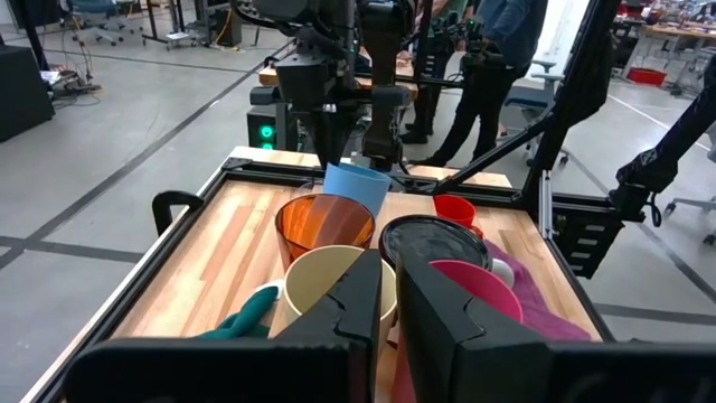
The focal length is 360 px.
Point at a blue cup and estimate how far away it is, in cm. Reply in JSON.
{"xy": [354, 183], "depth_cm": 40.5}
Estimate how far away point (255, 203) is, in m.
0.788
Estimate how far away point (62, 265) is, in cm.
172.7
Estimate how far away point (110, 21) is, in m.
5.329
